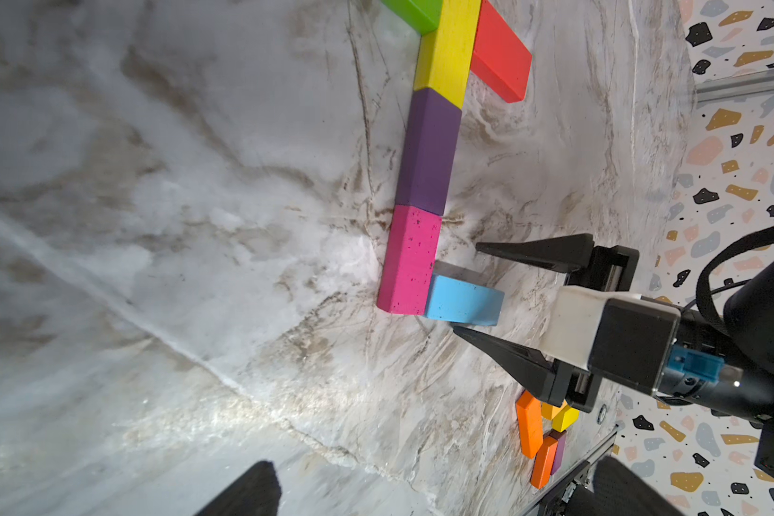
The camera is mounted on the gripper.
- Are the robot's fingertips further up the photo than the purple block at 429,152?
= no
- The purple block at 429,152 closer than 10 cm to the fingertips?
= no
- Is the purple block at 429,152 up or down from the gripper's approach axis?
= up
